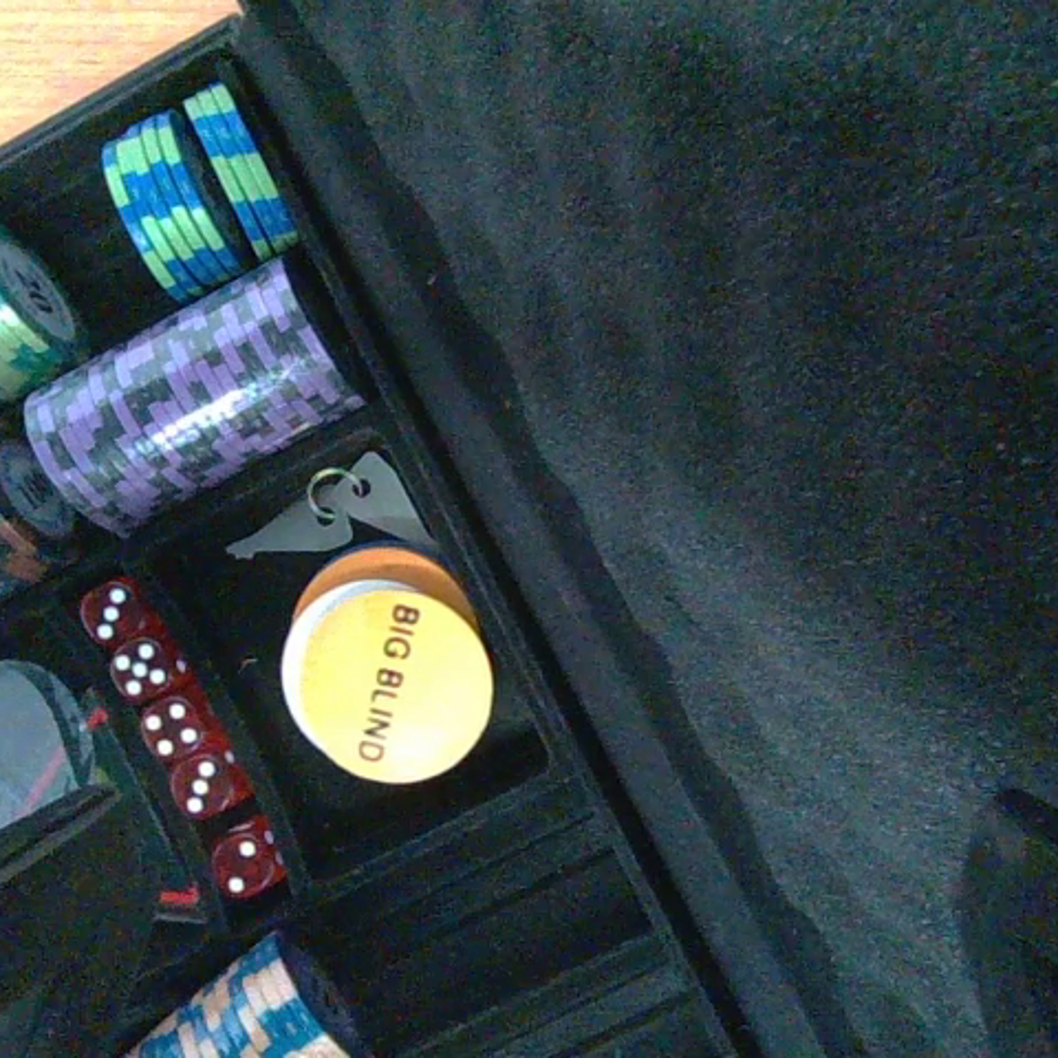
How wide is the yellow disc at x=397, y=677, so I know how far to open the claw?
4.7 centimeters.
